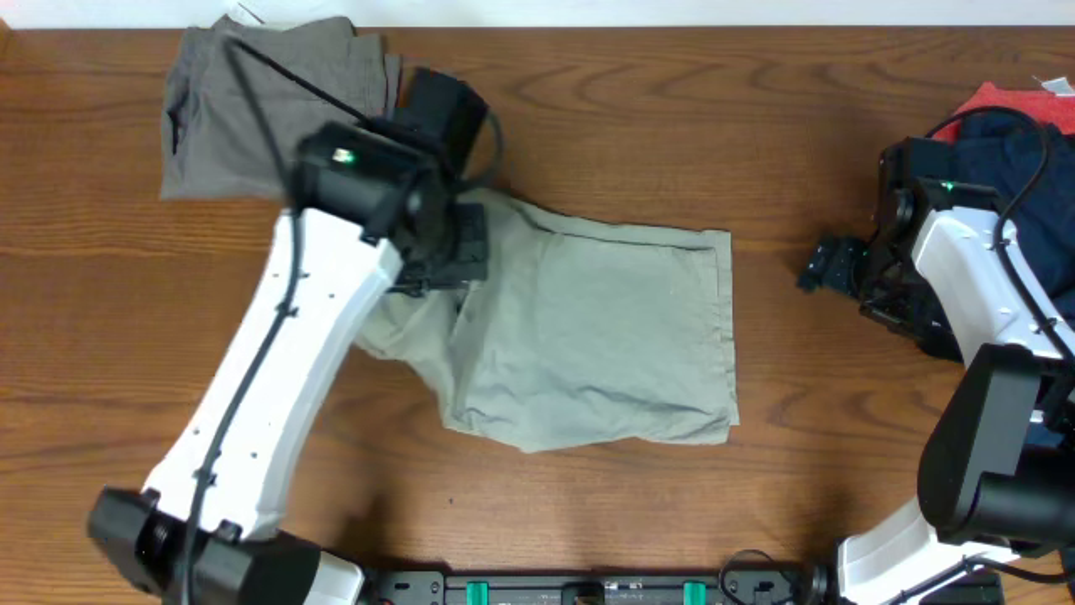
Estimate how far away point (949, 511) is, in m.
0.470
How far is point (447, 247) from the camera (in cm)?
58.7
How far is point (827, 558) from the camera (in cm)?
71.7
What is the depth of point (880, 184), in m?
0.735
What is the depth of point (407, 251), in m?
0.480
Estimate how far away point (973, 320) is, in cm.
52.3
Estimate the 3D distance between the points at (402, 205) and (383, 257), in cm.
3.2
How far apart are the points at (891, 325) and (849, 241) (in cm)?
9.7
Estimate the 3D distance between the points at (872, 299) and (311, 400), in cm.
58.5
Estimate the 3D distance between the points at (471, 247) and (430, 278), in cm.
4.1
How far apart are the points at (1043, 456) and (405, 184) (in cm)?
42.3
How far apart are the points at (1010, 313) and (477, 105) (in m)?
0.381
